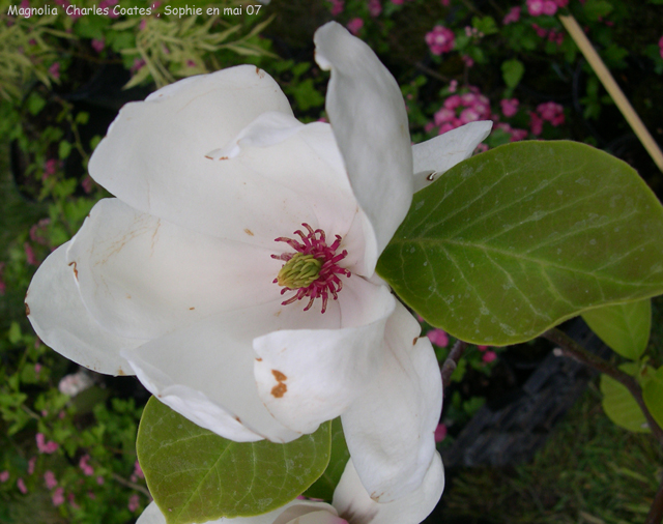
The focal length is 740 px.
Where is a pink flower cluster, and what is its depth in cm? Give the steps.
Position in the image: (462, 111)
Endpoints: (435, 121), (489, 100)
Size in pixels = sqrt((489 - 435)^2 + (121 - 100)^2) = 58 px
True size: about 3.6 cm
Distance = focal length * true size / size in pixels = 740 * 3.6 / 58 = 45.9 cm
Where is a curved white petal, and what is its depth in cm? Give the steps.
Position in the image: (368, 129)
Endpoints: (335, 22), (372, 270)
Size in pixels = sqrt((372 - 335)^2 + (270 - 22)^2) = 251 px
True size: about 6.4 cm
Distance = focal length * true size / size in pixels = 740 * 6.4 / 251 = 18.9 cm
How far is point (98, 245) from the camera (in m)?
0.23
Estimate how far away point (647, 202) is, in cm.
20.4
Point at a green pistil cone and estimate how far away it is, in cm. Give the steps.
Position in the image: (299, 271)
Endpoints: (278, 282), (321, 261)
Size in pixels = sqrt((321 - 278)^2 + (282 - 261)^2) = 48 px
True size: about 1.6 cm
Distance = focal length * true size / size in pixels = 740 * 1.6 / 48 = 24.7 cm
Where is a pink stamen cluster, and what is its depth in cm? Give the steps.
Position in the image: (326, 268)
Endpoints: (307, 224), (323, 312)
Size in pixels = sqrt((323 - 307)^2 + (312 - 224)^2) = 89 px
True size: about 3.1 cm
Distance = focal length * true size / size in pixels = 740 * 3.1 / 89 = 25.8 cm
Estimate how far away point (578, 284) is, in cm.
20.5
